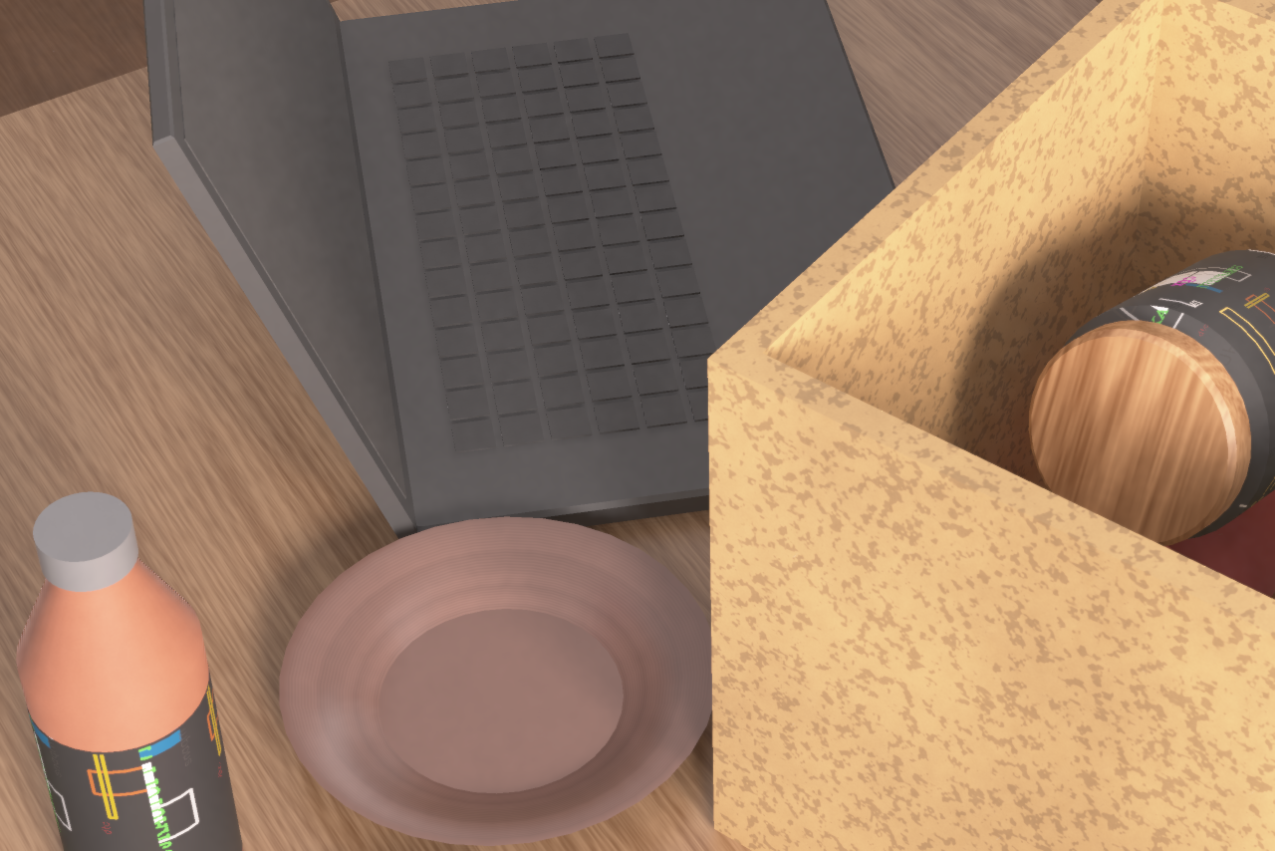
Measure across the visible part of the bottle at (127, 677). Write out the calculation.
Actual size ≈ 5.7 cm
Edge pixels: (25, 698), (208, 662)
Size in pixels = √((208 - 25)² + (698 - 662)²) = 187 px
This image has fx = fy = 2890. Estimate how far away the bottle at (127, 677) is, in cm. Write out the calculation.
Distance from the camera = focal length · actual size / size in pixels = 2890 · 5.7 / 187 = 88.1 cm
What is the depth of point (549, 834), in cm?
98.7
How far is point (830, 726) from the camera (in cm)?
92.9
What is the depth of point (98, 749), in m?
0.905
